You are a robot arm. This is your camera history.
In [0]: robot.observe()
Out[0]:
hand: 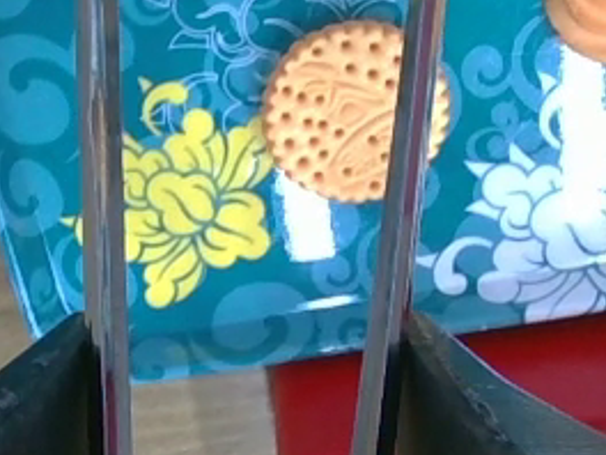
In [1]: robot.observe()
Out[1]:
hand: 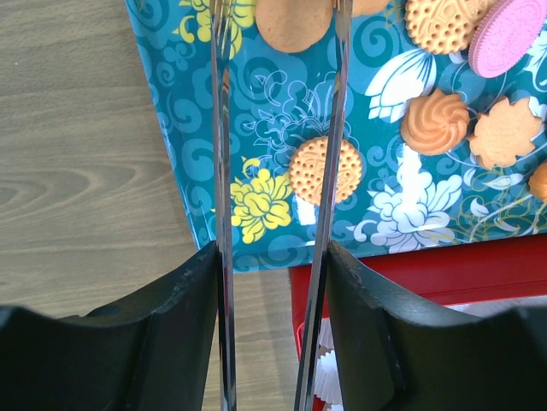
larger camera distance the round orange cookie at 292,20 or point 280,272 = Point 280,272
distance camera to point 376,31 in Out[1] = 196 mm
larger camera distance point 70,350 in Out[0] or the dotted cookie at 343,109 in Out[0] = The dotted cookie at 343,109 in Out[0]
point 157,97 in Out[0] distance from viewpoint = 236 mm
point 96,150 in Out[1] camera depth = 232 mm
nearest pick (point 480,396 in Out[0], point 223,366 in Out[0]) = Point 480,396 in Out[0]
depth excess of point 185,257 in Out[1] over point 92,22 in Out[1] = 64 mm
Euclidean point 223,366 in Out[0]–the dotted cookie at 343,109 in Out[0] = 80 mm
